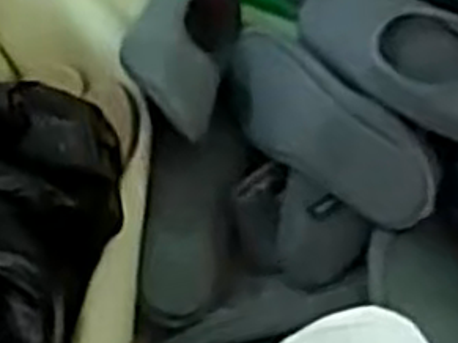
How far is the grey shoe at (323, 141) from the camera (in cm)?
88.4
